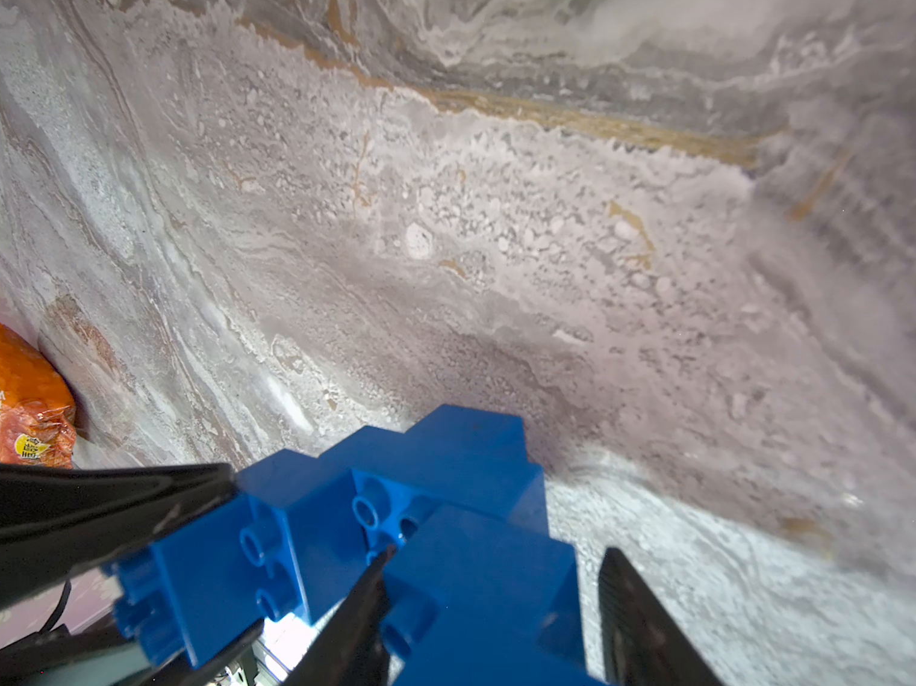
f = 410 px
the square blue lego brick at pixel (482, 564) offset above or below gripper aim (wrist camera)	up: 0.019 m
